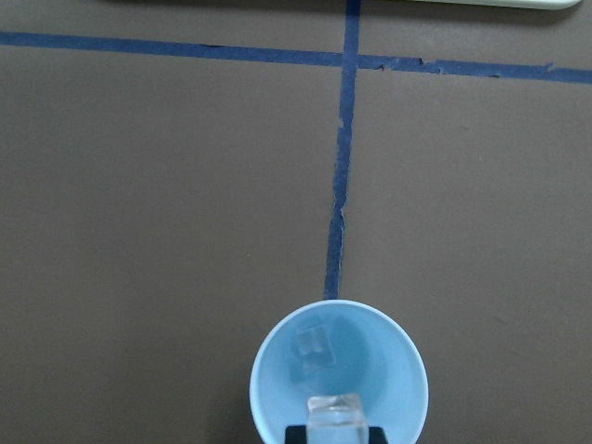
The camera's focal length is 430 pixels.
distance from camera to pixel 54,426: 27 cm
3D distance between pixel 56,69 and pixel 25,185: 8 cm
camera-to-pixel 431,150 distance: 28 cm
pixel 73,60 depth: 30 cm
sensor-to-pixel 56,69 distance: 30 cm
